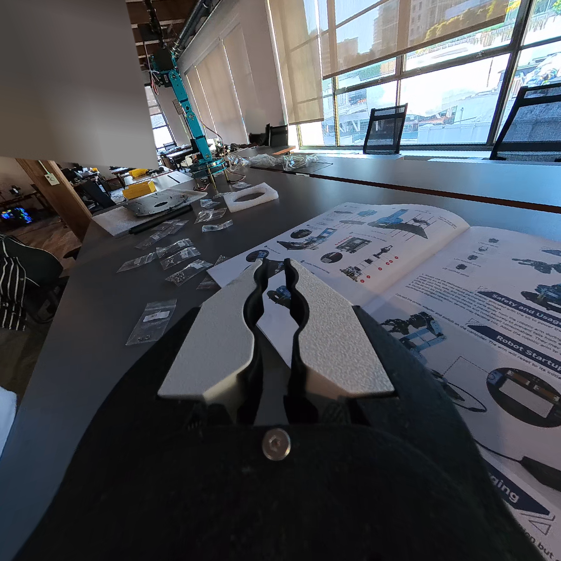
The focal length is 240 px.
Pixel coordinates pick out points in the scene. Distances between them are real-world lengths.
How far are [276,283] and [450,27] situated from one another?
156.49 inches

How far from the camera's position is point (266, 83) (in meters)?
4.874

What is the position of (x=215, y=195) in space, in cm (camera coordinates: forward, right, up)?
(70.0, -19.4, 25.4)

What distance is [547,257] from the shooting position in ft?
0.727

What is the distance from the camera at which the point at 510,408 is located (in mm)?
136

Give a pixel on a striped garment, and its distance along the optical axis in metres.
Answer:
[12, 288], 1.494 metres

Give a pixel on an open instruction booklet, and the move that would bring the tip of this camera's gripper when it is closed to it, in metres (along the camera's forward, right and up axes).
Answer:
[394, 258], offset (0.103, 0.126, 0.011)

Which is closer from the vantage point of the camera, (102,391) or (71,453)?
(71,453)

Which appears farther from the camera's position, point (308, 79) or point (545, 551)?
point (308, 79)

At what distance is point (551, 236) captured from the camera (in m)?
0.247

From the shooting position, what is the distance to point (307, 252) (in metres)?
0.307

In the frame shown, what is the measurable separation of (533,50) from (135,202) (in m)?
3.622

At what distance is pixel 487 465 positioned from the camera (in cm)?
11.9

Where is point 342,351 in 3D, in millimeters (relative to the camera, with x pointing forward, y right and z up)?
(76, 20, -23)

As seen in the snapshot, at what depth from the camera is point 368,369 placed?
70mm

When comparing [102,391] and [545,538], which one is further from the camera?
[102,391]

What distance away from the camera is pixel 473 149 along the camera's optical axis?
2.818 metres

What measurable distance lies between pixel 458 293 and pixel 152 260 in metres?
0.433

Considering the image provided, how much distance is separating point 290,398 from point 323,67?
17.286ft
